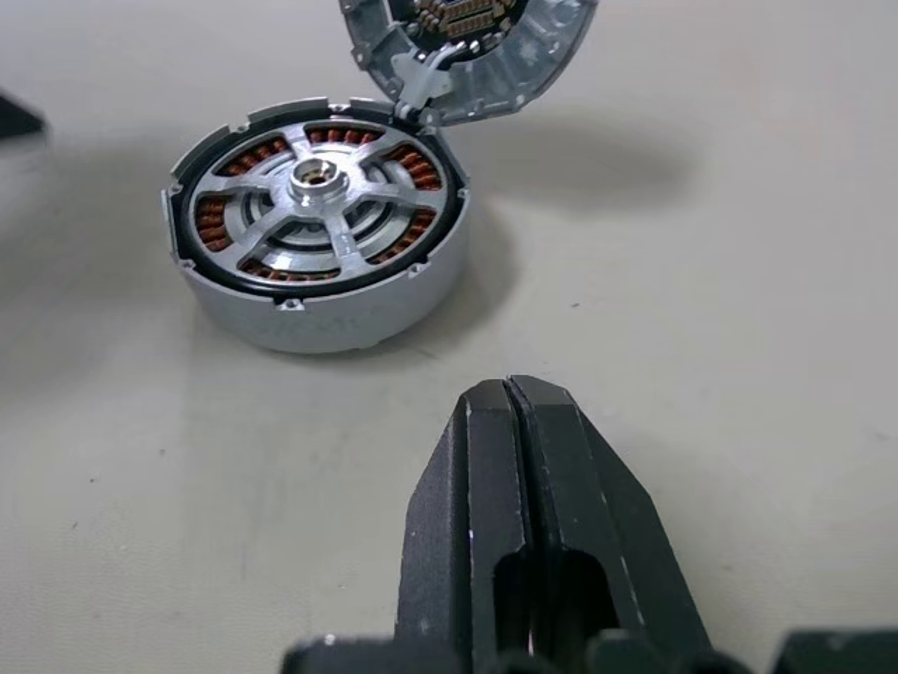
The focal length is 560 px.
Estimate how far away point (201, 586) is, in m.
0.118
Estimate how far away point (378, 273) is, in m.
0.141
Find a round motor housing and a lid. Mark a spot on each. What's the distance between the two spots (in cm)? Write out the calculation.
Round motor housing: pixel (316, 216), depth: about 14.9 cm
Lid: pixel (456, 62), depth: about 15.5 cm
Gap in the image plane: about 5.9 cm
Depth gap = 15.5 - 14.9 = 0.6 cm
Straight-line distance = sqrt(gap in the image plane^2 + depth gap^2) = sqrt(5.9^2 + 0.6^2) = 5.9 cm
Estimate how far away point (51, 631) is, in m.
0.112
